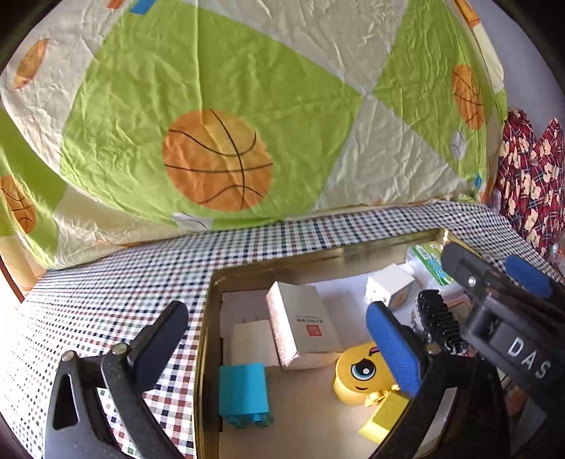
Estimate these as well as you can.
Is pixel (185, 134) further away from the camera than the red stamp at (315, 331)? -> yes
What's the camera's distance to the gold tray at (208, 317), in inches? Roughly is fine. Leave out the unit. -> 6
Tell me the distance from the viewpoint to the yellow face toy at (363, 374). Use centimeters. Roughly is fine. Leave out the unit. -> 11
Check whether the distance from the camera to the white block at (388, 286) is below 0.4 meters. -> yes
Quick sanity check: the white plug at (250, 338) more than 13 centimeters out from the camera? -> yes
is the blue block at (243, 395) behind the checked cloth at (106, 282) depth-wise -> no
